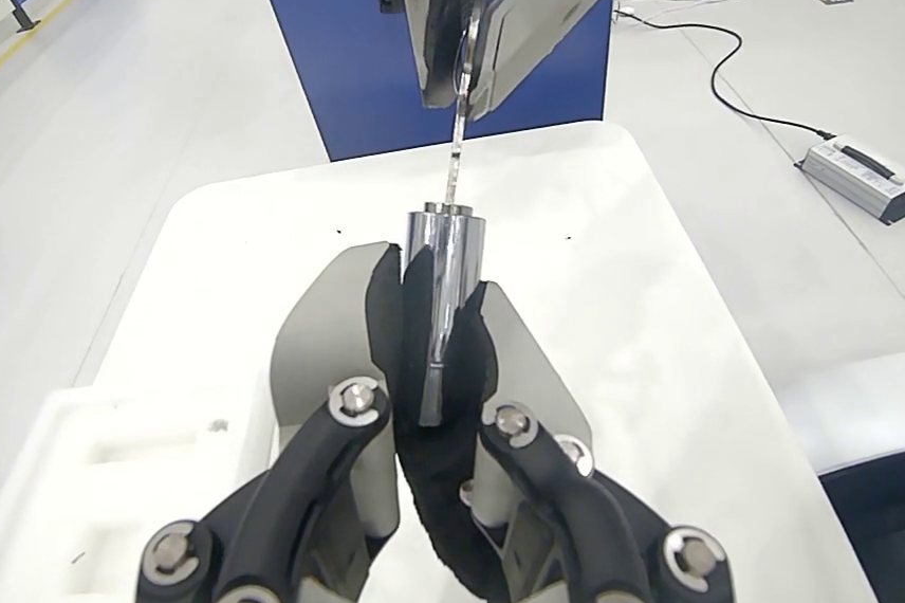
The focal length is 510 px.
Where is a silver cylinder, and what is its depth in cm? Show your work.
Pixel: (448, 235)
Opposite edges: (430, 425), (448, 205)
Span in pixels = √((448 − 430)² + (425 − 205)²) = 221 px
True span ≈ 4.9 cm
Depth = focal length × true span / span in pixels = 510 × 4.9 / 221 = 11.3 cm
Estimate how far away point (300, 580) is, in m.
0.07
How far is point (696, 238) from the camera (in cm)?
130.6
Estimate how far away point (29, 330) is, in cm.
143.3
